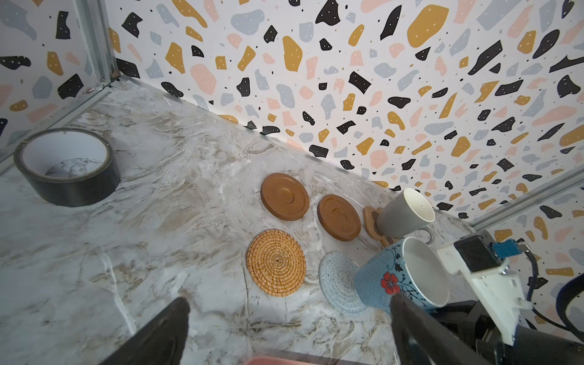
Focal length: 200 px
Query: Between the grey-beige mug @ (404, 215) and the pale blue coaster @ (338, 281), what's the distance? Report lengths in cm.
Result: 19.5
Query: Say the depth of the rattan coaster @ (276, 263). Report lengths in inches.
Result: 13.7
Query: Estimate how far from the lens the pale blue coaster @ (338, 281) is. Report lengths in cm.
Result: 37.4
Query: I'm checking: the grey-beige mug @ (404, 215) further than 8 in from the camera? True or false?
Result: True
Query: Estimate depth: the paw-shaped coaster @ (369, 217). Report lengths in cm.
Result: 51.1
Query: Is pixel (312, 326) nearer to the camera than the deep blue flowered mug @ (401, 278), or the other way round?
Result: deep blue flowered mug @ (401, 278)
